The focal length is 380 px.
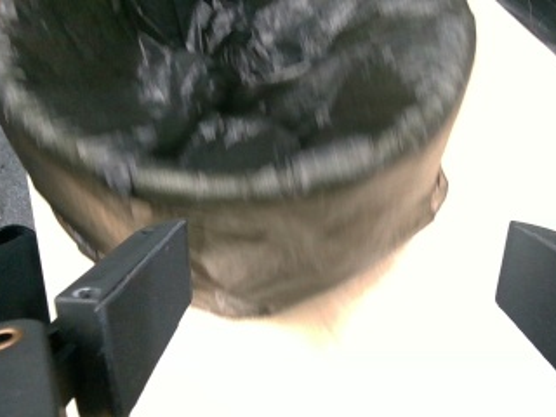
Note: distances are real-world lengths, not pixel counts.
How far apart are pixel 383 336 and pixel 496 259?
12.5 cm

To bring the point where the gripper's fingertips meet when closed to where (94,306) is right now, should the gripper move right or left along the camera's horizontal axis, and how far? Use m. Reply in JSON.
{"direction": "left", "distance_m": 0.046}

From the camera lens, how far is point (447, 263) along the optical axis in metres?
0.318

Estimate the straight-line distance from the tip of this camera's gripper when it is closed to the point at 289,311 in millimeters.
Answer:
207

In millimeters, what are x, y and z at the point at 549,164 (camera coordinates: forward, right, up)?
(363, 278, 45)

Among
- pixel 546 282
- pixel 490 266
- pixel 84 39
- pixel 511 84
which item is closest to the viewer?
pixel 546 282

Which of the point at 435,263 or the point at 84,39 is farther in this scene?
the point at 435,263

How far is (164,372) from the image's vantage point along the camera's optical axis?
28.5cm

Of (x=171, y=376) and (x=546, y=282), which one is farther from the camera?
(x=171, y=376)

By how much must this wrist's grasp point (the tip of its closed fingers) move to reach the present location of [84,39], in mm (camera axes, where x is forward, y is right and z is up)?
(122, -132, 108)

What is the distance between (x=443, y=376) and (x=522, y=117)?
0.960 feet

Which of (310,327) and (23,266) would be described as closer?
(310,327)

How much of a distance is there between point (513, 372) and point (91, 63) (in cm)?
36.2

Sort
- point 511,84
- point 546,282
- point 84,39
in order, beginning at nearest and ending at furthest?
point 546,282
point 84,39
point 511,84

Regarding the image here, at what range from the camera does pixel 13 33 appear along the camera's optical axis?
7.90 inches

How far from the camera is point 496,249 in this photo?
0.322 m

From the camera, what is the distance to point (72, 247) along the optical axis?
336 millimetres

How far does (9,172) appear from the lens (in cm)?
120.0

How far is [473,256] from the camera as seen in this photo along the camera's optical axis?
32.0 cm

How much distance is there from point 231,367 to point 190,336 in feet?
0.133

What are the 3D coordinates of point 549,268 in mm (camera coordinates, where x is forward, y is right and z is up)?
(75, 58, -13)

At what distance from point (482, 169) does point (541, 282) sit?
12.80 inches

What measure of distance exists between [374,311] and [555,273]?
0.238 m

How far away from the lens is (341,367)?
0.282 meters

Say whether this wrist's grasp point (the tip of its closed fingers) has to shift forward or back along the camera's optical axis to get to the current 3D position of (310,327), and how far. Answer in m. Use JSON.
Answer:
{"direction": "forward", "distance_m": 0.186}

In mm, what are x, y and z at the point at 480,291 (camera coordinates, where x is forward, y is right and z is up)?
(305, 171, -70)

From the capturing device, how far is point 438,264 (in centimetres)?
31.8
